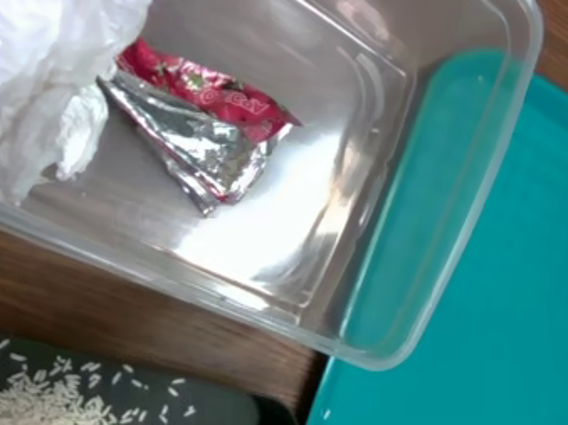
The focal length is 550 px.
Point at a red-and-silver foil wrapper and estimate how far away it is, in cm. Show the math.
Location: (173, 94)
Edge pixels: (156, 152), (229, 78)
Size in pixels = √((229 - 156)² + (152 - 78)²) = 104 px
Actual size ≈ 5.2 cm
Depth = focal length · actual size / size in pixels = 550 · 5.2 / 104 = 27.5 cm
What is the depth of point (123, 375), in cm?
29.2
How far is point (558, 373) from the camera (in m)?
0.41
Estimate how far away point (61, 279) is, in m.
0.28
